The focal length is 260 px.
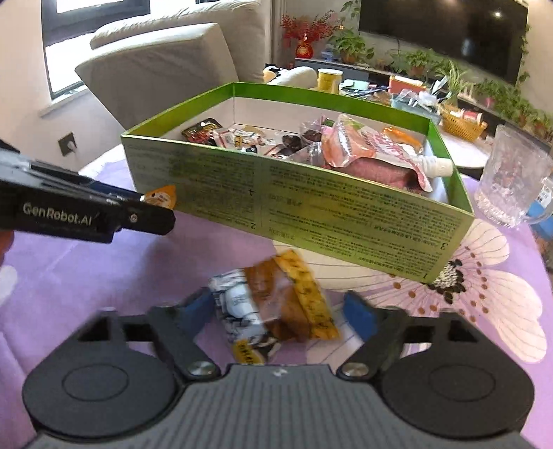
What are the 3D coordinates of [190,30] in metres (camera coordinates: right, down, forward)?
(-0.181, -0.408, 0.416)

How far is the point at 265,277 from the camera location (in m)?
0.146

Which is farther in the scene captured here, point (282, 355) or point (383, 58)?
point (383, 58)

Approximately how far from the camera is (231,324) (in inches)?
5.09

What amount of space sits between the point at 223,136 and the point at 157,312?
19.9 cm

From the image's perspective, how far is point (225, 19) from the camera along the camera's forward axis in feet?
1.486

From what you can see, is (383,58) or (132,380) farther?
(383,58)

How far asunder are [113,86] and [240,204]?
737 mm

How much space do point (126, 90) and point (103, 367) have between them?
0.809 m

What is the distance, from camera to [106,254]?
0.584ft

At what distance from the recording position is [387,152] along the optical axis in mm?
156

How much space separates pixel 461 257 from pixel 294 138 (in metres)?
0.203

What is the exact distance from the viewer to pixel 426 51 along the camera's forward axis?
1.622 metres

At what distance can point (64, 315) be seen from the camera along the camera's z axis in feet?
0.433

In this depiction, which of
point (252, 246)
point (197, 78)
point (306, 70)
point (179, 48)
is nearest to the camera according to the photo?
point (252, 246)

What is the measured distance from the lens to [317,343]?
13.6cm

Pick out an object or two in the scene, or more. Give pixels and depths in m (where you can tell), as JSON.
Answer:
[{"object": "glass mug", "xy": [511, 186]}, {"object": "pink spouted pouch", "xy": [374, 155], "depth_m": 0.149}]

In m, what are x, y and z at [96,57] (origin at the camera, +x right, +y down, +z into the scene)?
(-0.503, -0.474, 0.489)
